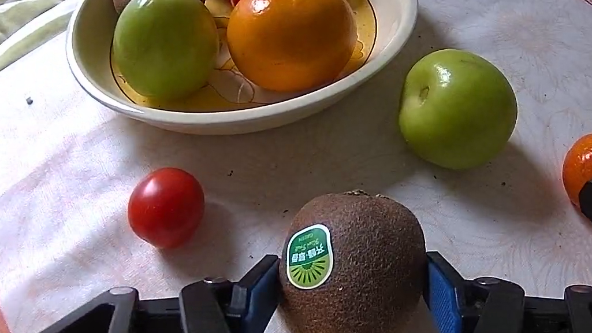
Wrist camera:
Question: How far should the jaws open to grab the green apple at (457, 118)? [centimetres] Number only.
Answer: 5.3

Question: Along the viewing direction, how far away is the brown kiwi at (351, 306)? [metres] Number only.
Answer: 0.123

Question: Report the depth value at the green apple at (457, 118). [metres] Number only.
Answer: 0.175

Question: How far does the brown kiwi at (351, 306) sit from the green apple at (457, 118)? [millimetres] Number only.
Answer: 91

